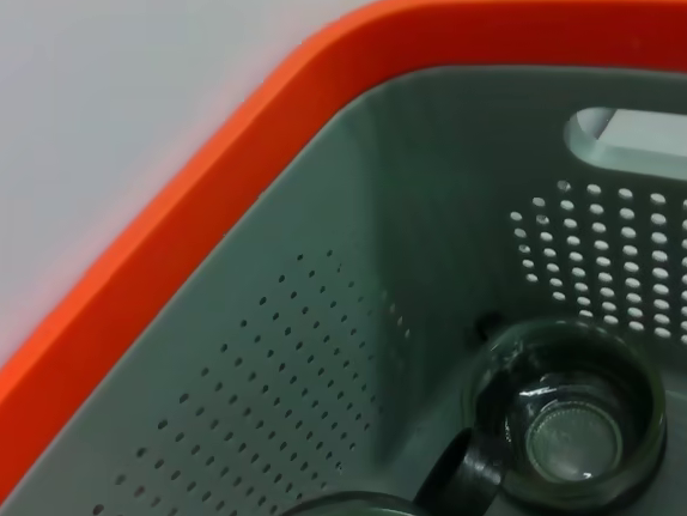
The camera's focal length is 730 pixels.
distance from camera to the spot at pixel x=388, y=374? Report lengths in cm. 31.3 cm
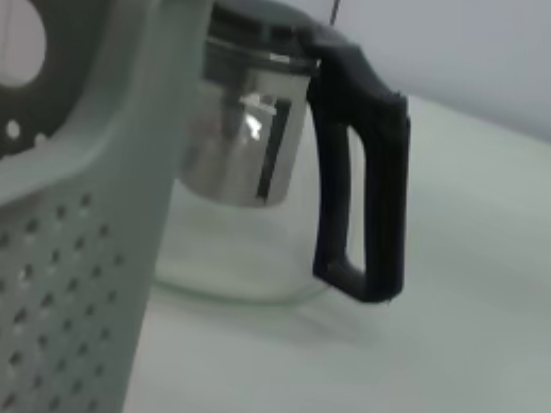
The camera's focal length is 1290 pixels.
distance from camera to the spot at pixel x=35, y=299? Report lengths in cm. 27.2 cm
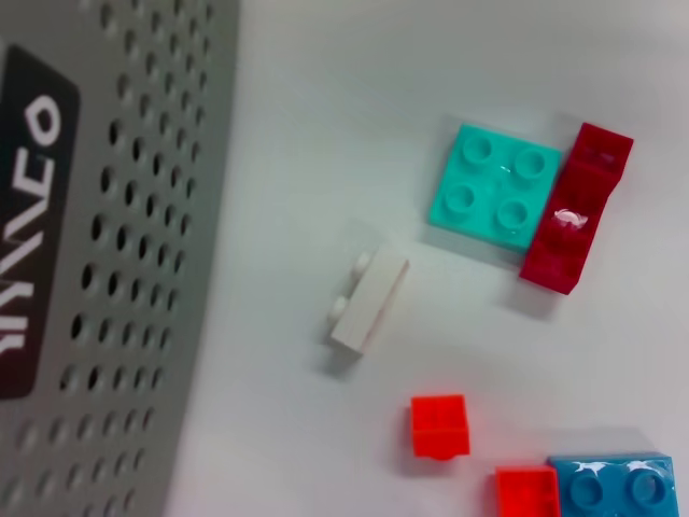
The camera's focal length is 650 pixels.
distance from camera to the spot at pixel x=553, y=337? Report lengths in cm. 19.5 cm
